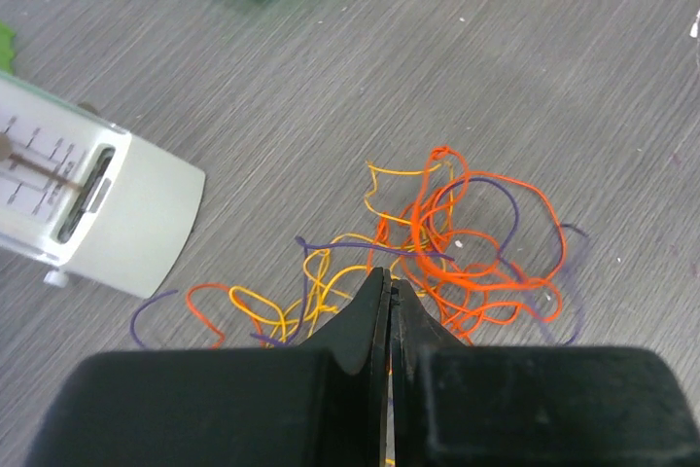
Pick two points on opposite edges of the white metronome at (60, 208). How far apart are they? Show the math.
Actual size ≈ 8.0 cm
Endpoints: (37, 260), (101, 120)
Size in pixels = √((101 − 37)² + (260 − 120)²) = 154 px
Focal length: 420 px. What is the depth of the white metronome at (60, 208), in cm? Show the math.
Depth = focal length × actual size / size in pixels = 420 × 8.0 / 154 = 21.8 cm
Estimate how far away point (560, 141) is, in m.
0.278
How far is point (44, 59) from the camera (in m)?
0.333
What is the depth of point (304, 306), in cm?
26.0
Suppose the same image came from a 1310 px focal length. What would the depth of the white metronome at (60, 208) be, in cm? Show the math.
Depth = focal length × actual size / size in pixels = 1310 × 8.0 / 154 = 68.1 cm
